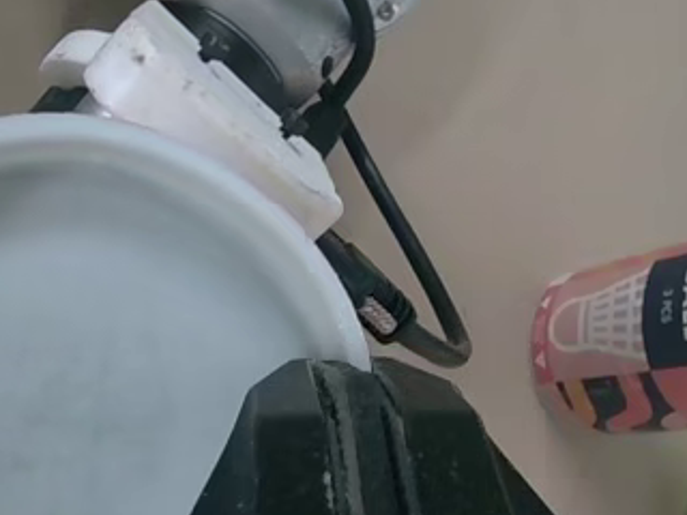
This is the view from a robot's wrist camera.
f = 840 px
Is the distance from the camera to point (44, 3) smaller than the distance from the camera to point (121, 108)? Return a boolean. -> False
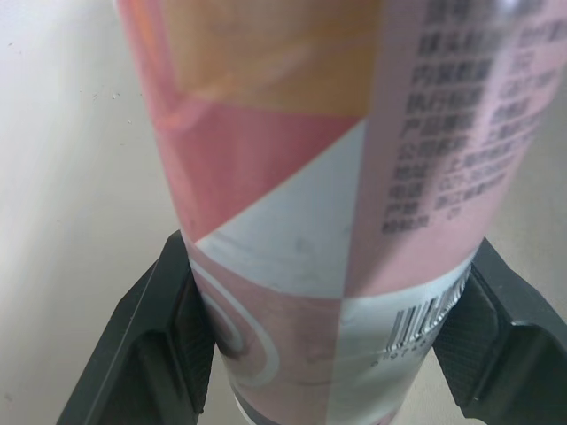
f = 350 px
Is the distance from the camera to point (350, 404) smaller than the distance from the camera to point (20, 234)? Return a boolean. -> True
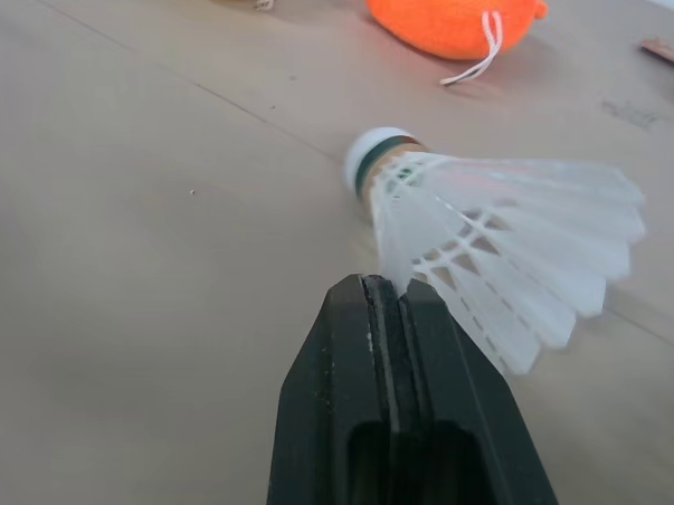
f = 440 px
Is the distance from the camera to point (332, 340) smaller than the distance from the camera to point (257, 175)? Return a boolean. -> True
